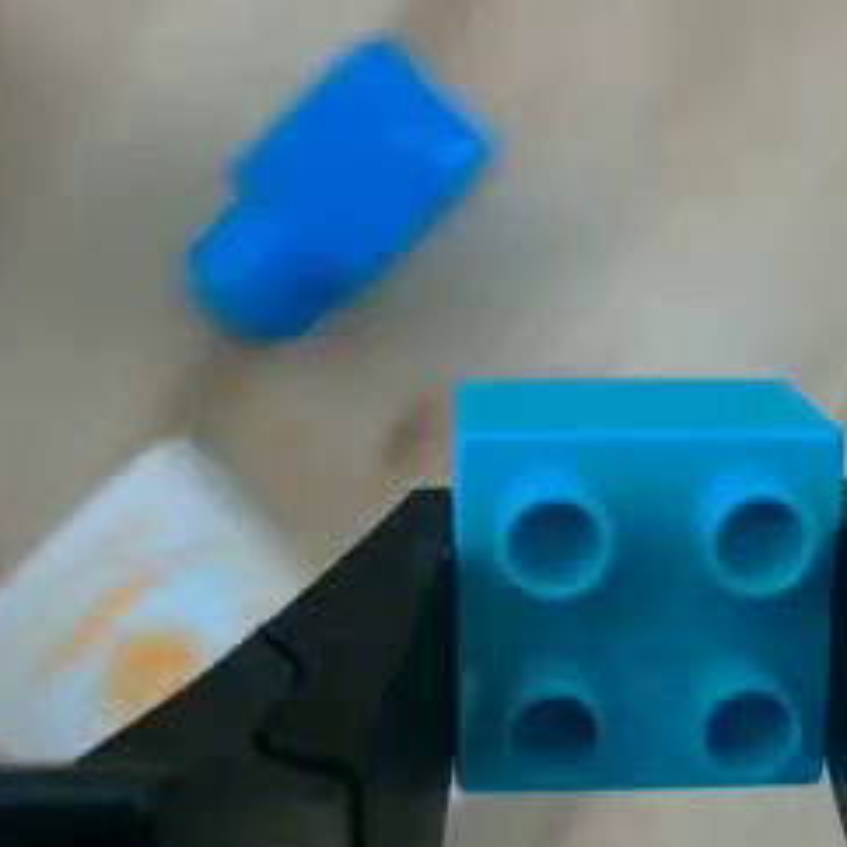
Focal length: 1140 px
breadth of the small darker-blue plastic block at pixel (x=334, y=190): 3.3 centimeters.
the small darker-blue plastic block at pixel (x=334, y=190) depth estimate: 20.9 centimeters.
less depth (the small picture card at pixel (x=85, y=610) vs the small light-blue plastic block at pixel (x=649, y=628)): The small light-blue plastic block.
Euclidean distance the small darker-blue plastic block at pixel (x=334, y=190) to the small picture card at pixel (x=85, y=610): 9.3 centimeters.
